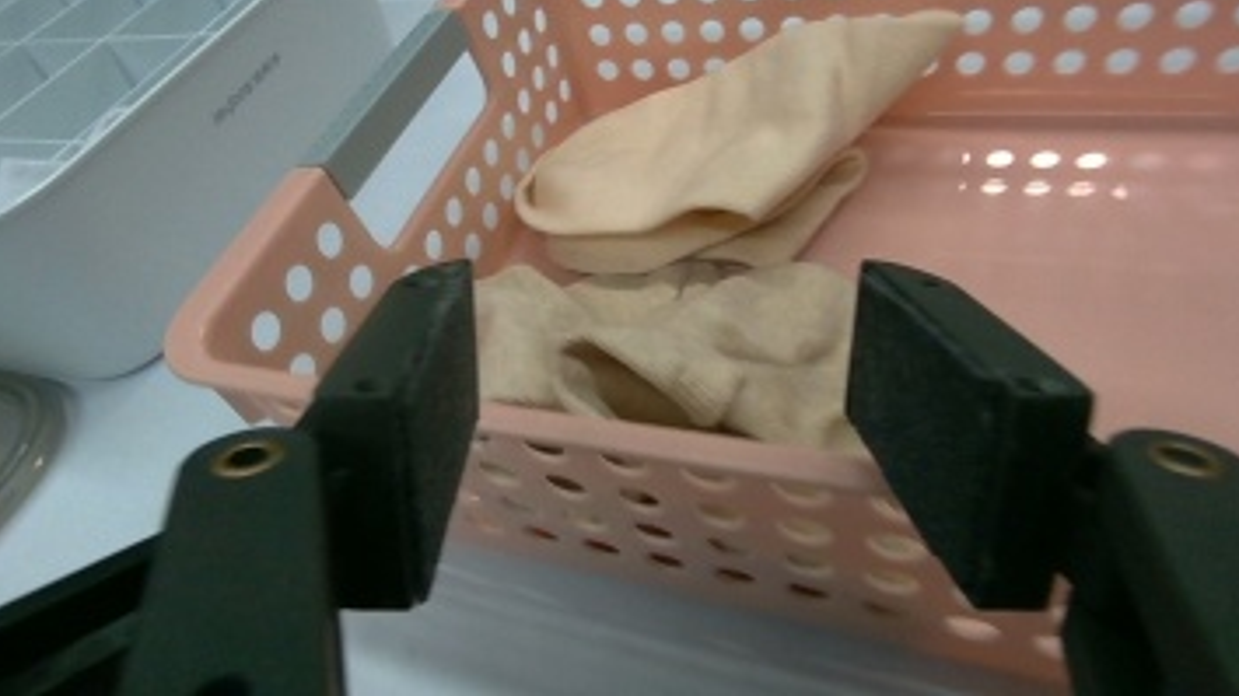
Question: Whats the length of the cloth at pixel x=722, y=162
(Unit: centimeters) A rough figure will do.
Answer: ~12 cm

